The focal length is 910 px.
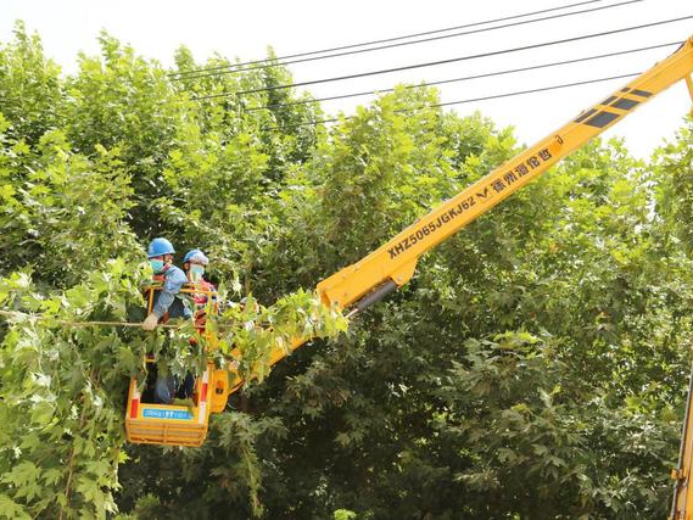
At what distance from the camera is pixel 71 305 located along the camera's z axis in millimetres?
7563

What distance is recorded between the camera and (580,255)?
13.3 metres

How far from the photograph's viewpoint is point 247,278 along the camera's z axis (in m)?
12.9

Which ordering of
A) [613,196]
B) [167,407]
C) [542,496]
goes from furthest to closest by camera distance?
[613,196] > [542,496] > [167,407]

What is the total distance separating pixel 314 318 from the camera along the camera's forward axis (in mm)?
7760

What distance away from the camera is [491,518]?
12.4m

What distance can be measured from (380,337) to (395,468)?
2.03 meters

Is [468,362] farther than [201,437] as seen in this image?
Yes

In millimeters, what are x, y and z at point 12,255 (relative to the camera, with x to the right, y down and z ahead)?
(-4607, -67, 12634)

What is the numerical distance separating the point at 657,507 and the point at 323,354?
4.75m

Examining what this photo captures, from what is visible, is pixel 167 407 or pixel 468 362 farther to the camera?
pixel 468 362

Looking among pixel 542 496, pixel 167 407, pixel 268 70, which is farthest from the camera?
pixel 268 70

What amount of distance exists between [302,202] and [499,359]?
12.3 feet

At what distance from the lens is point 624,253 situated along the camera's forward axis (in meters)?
12.5

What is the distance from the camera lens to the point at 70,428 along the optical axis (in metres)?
7.44

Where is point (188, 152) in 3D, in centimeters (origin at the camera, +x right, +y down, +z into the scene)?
(-257, -174, 1481)

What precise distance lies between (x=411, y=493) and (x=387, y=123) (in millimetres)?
5103

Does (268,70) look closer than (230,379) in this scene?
No

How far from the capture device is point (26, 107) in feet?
52.5

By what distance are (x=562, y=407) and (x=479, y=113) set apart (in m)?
8.20

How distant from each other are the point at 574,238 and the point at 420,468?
4.07m

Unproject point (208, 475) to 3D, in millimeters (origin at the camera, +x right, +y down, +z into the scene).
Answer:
(-1864, 2921, 12376)

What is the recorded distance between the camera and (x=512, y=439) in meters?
11.1
